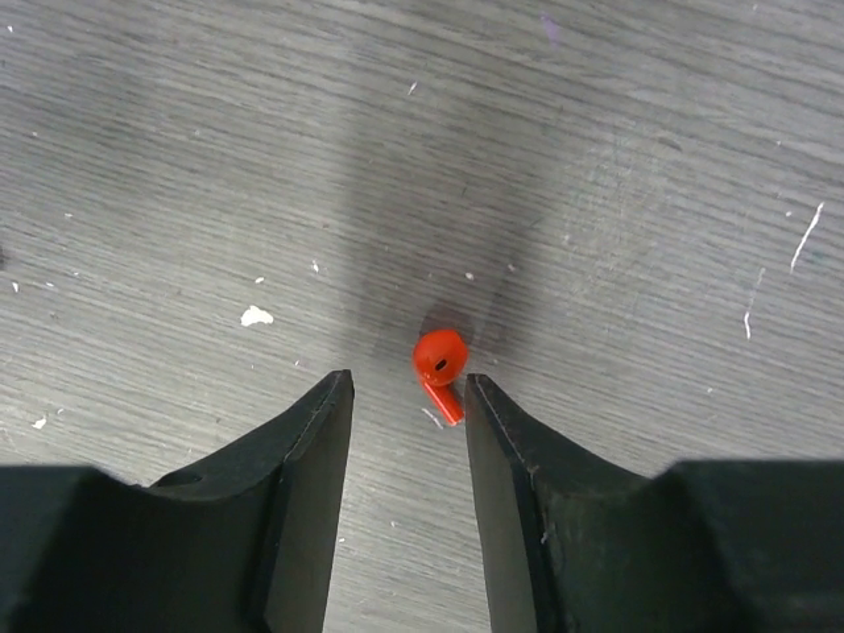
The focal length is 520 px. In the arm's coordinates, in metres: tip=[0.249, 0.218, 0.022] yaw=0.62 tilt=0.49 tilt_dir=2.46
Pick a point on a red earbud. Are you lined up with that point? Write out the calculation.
Red earbud: at (441, 352)
Where the gripper would land: (413, 364)
Error right in the picture ≈ 0.009 m
Error up in the picture ≈ 0.009 m
Picture right, in the arm's axes = (cos(yaw), sin(yaw)) = (cos(0.62), sin(0.62)) = (0.814, 0.581)
Picture up, in the arm's axes = (-sin(yaw), cos(yaw)) = (-0.581, 0.814)
Move = error right × picture right + error up × picture up = 0.009 × (0.814, 0.581) + 0.009 × (-0.581, 0.814) = (0.002, 0.013) m
New position = tip + move = (0.249, 0.218) + (0.002, 0.013) = (0.251, 0.231) m
Length of the move = √(0.002² + 0.013²) = 0.013 m
Lined up (within 0.02 m)? 0.013 < 0.02, so yes
